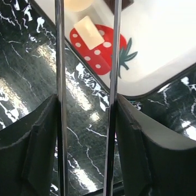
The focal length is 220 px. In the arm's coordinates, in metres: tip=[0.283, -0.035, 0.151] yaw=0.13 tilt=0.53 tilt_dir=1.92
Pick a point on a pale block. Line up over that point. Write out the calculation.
Pale block: at (89, 31)
Spot straight below the gripper: (100, 50)
Offset right in the image ~ -0.013 m
Offset up in the image ~ 0.026 m
Image right, in the arm's axes = (cos(yaw), sin(yaw)) = (cos(0.13), sin(0.13)) = (0.992, 0.130)
Image up, in the arm's axes = (-sin(yaw), cos(yaw)) = (-0.130, 0.992)
Move = offset right * image right + offset up * image up = -0.013 * (0.992, 0.130) + 0.026 * (-0.130, 0.992) = (-0.016, 0.024) m
New position = tip + move = (0.283, -0.035) + (-0.016, 0.024) = (0.267, -0.011) m
Distance to move = sqrt((-0.016)**2 + 0.024**2) = 0.029 m
Lined up before moving (within 0.02 m)? 0.029 >= 0.02, so no
